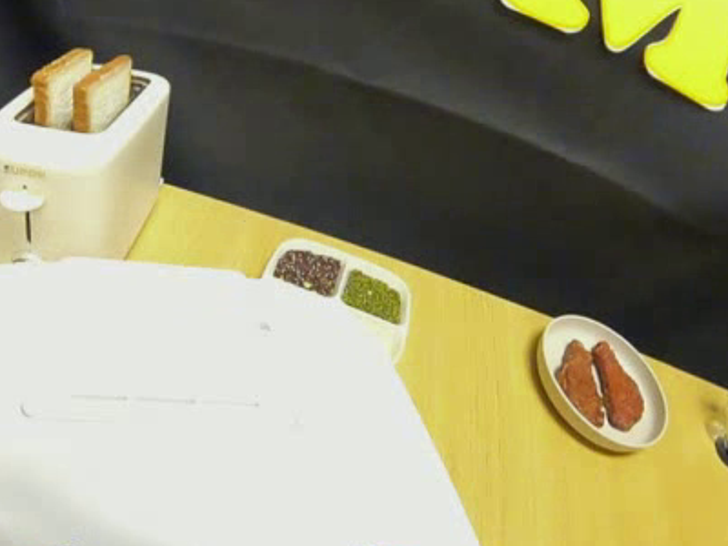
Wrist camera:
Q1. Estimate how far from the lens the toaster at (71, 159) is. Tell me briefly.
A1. Somewhere near 0.362 metres.

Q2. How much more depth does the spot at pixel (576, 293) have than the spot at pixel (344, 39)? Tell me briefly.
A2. 0.203 metres farther.

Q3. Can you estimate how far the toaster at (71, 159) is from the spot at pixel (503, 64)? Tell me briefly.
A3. My estimate is 0.484 metres.

